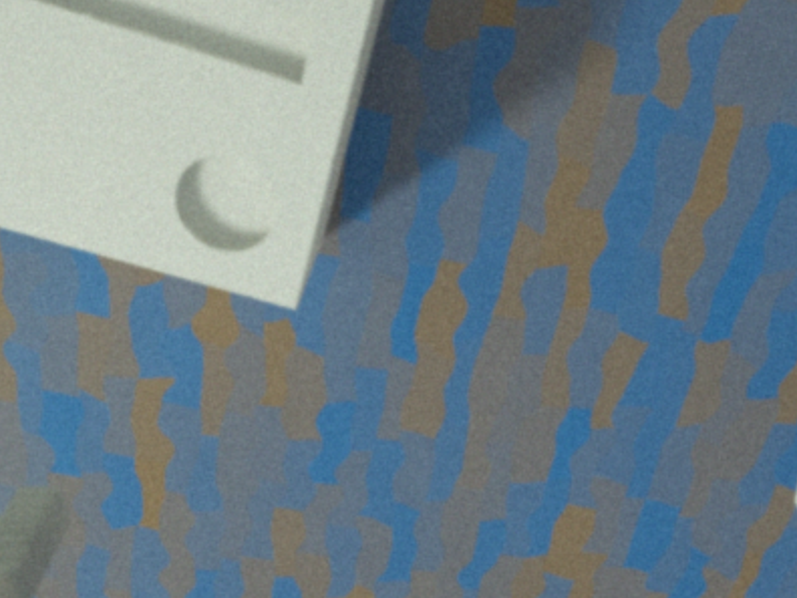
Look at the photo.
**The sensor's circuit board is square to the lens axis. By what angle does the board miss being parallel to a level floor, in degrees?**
Roughly 26 degrees.

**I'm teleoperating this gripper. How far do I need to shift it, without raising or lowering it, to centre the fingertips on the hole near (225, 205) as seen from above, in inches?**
Roughly 2.2 inches.

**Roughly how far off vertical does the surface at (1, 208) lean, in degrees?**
Roughly 90 degrees.

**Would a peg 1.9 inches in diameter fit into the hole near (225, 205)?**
No.

